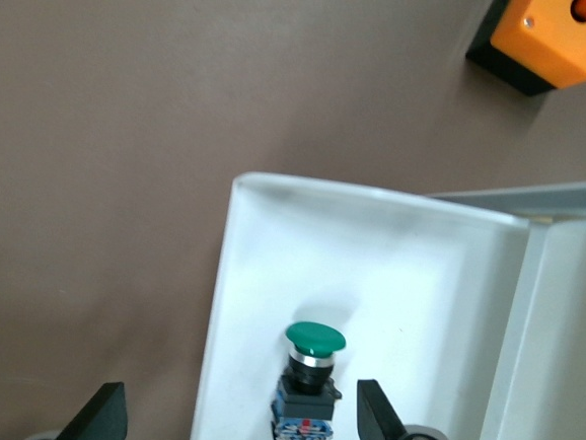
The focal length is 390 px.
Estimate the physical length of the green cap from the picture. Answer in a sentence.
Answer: The real-world length of the green cap comes to approximately 37 mm.
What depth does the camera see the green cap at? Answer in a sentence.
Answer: The green cap lies at roughly 244 mm from the camera.
